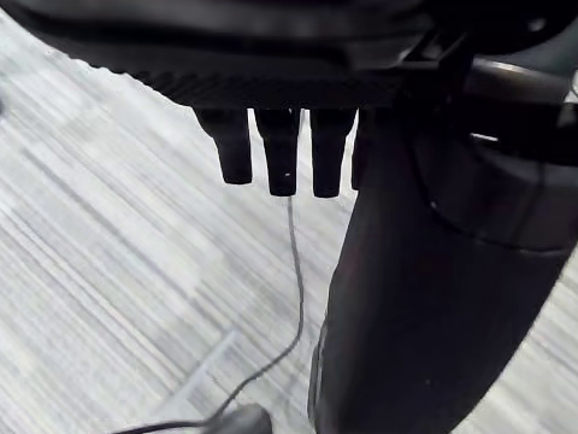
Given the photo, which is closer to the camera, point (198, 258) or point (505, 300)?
point (505, 300)

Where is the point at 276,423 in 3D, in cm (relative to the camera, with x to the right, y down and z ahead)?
(-1.7, 30.7, 54.4)

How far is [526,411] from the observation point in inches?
23.40

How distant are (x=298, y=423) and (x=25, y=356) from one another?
39.5cm

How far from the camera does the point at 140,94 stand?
790 mm

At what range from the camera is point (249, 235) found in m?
0.672

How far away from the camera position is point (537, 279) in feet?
0.187

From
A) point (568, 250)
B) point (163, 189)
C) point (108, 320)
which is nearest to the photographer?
point (568, 250)

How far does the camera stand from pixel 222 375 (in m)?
0.563

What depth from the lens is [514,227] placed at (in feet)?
0.168

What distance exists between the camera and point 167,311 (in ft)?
1.968

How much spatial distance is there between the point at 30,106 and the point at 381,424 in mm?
869

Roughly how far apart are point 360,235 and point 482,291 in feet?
0.085

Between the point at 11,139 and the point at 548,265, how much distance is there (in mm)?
854

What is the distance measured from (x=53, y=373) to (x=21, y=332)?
79mm

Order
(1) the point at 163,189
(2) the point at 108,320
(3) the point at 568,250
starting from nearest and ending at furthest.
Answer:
(3) the point at 568,250 < (2) the point at 108,320 < (1) the point at 163,189

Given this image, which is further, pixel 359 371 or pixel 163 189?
pixel 163 189

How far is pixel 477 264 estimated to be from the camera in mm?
57

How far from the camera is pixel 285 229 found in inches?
26.97

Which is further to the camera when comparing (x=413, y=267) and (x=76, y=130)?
(x=76, y=130)

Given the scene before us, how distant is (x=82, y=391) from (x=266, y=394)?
252 mm

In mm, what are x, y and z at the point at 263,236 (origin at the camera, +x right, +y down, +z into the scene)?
(-45, 37, 673)

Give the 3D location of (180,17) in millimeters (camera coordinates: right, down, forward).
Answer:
(-14, -26, 51)
